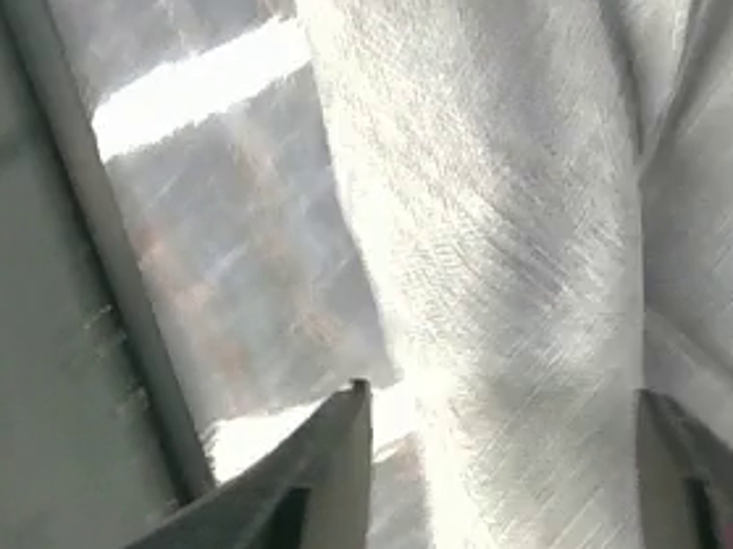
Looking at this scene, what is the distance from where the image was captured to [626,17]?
0.18m

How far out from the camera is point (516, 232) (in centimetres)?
17.4

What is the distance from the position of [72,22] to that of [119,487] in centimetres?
12.4

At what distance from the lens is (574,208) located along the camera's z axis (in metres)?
0.17

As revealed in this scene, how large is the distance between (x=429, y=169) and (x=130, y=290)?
12.0 cm

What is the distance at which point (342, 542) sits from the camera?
0.13 meters

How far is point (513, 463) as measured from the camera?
0.18 m

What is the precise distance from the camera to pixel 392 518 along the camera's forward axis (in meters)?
0.24

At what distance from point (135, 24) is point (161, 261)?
0.06m

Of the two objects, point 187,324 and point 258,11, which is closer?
point 258,11

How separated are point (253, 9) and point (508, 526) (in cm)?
12.4

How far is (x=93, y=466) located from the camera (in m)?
0.30

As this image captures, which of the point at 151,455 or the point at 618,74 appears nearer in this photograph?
the point at 618,74

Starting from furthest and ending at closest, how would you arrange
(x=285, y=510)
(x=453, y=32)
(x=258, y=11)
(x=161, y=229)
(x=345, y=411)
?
1. (x=161, y=229)
2. (x=258, y=11)
3. (x=453, y=32)
4. (x=345, y=411)
5. (x=285, y=510)

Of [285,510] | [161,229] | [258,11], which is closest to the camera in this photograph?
[285,510]

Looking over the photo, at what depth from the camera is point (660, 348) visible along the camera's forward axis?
0.19 metres

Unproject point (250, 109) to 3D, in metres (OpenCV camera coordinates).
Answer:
(-0.025, -0.037, 0.237)

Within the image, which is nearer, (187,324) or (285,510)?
(285,510)

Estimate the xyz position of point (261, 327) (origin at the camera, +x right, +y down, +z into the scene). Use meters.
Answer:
(-0.024, 0.012, 0.251)

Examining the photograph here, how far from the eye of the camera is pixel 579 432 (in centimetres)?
17.5

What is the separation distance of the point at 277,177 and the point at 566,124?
81 mm

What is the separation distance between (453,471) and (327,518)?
0.224 feet

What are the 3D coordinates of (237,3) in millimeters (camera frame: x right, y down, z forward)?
(-28, -60, 232)
